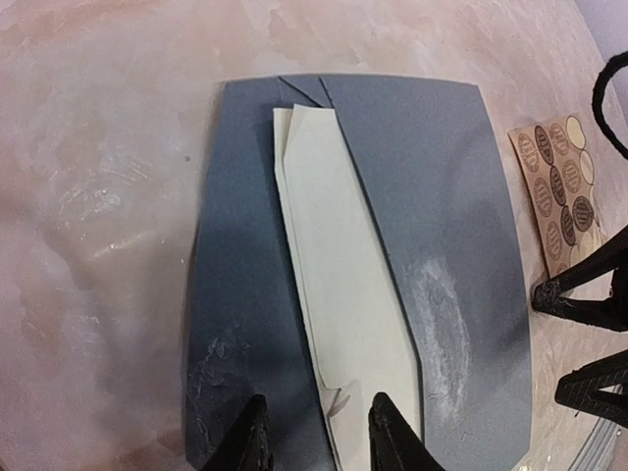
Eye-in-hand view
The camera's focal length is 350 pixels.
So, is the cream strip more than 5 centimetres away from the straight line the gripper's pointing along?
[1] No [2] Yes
1
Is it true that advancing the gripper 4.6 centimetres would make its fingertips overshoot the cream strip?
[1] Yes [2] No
1
